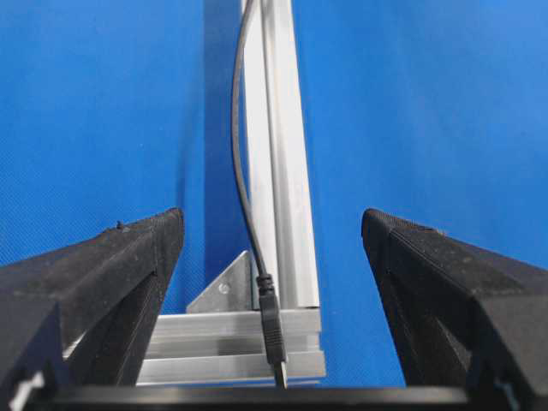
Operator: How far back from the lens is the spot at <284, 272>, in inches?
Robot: Roughly 10.5 inches from the viewpoint.
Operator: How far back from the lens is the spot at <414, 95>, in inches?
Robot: Roughly 13.5 inches from the viewpoint.
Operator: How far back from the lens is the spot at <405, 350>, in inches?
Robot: Roughly 4.9 inches from the viewpoint.
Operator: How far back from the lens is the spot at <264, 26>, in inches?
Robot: Roughly 12.8 inches from the viewpoint.
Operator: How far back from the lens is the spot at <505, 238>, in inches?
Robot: Roughly 11.9 inches from the viewpoint.
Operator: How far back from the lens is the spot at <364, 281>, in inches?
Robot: Roughly 11.2 inches from the viewpoint.
